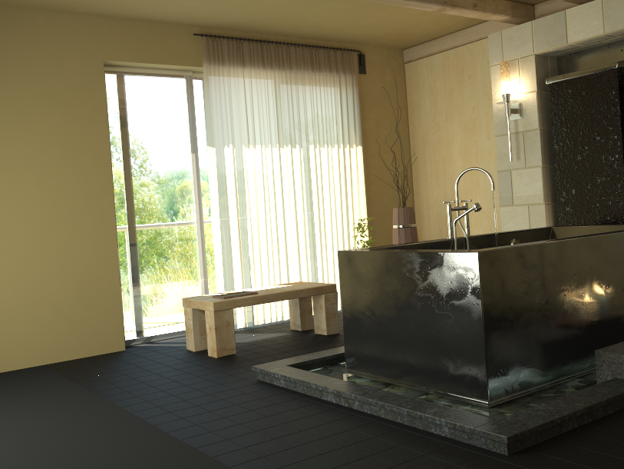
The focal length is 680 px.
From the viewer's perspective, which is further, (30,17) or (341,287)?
(30,17)

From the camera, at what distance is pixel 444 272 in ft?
11.0

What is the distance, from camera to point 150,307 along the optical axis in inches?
227

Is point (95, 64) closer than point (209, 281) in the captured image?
Yes

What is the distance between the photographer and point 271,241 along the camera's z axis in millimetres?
6227

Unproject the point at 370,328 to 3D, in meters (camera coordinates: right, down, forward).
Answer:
(0.33, 0.53, 3.84)

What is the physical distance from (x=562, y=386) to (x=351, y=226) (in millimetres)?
3517

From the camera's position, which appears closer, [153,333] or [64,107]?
[64,107]

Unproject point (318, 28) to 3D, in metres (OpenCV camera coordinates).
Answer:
(0.06, -1.88, 6.17)

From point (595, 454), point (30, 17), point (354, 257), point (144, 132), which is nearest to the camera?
point (595, 454)

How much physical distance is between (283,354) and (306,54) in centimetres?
305

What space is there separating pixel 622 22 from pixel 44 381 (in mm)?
4786

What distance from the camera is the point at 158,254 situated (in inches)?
228

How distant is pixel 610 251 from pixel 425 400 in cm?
137

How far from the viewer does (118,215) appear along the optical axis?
5.60 meters

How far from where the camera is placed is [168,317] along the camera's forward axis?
19.2 ft

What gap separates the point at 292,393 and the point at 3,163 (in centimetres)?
281

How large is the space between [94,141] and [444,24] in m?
3.39

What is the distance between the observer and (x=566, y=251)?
3.56 metres

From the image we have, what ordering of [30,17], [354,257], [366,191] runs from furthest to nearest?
[366,191]
[30,17]
[354,257]

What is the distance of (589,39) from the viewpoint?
17.1 ft

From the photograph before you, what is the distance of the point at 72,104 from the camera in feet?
17.2

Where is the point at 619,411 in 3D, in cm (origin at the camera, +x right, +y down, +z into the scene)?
(137, 79, 306)
